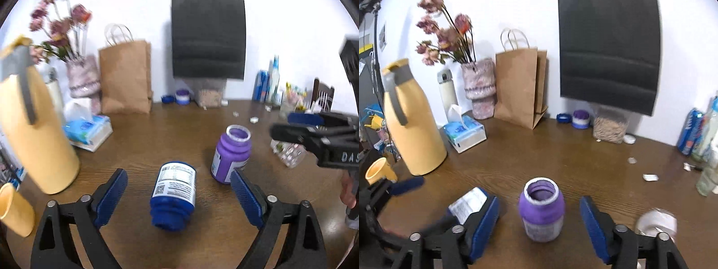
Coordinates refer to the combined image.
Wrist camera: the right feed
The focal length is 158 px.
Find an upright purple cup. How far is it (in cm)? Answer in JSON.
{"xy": [542, 210], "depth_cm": 17.8}
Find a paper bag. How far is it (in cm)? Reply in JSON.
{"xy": [520, 87], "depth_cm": 47.4}
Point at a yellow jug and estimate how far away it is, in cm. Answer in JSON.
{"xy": [411, 125], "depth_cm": 27.5}
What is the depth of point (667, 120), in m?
0.395
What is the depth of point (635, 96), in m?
0.296
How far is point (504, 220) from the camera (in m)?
0.261
